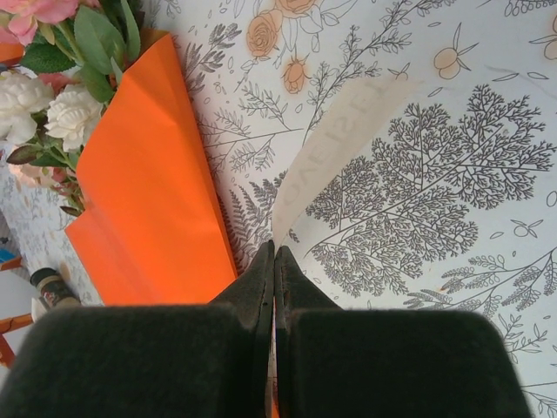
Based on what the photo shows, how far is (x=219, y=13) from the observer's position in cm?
25.1

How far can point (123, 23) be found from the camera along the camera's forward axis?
27.7cm

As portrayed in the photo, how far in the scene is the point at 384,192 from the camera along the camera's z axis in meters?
0.21

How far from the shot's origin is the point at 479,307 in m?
0.19

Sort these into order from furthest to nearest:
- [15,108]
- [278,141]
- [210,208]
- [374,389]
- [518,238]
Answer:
[15,108]
[210,208]
[278,141]
[518,238]
[374,389]

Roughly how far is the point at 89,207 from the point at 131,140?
0.14m

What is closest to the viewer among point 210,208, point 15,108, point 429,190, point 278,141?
point 429,190

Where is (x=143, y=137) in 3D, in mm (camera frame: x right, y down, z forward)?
(-109, -56, 271)

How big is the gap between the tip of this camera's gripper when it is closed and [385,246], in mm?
95

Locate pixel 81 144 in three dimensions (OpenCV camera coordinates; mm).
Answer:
(-182, -58, 310)

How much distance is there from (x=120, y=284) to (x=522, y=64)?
39.7 centimetres

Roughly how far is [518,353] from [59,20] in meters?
0.35

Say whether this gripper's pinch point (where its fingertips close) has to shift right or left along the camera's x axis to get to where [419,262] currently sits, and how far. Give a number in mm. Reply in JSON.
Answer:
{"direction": "right", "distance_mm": 85}

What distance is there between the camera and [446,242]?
191mm

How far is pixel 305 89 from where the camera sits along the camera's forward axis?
223 mm

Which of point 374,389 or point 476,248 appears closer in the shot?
point 374,389

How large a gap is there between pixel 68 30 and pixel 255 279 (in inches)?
10.48

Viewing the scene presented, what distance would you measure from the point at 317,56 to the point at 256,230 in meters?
0.14

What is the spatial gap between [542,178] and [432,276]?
7.6 centimetres

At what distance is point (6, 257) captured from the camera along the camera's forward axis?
31.48 inches

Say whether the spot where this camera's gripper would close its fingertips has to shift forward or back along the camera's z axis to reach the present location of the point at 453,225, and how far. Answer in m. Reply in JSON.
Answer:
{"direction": "forward", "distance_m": 0.038}

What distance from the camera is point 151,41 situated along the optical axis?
0.29 metres

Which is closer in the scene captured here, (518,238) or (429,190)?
(518,238)

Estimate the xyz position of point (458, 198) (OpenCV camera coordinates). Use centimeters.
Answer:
(9.5, -0.5, 18.2)

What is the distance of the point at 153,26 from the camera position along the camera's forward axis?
0.30 metres

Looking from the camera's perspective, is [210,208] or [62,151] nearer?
[210,208]

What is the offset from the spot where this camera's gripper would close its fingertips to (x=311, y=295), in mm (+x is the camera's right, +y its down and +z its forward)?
(10, 4, -61)
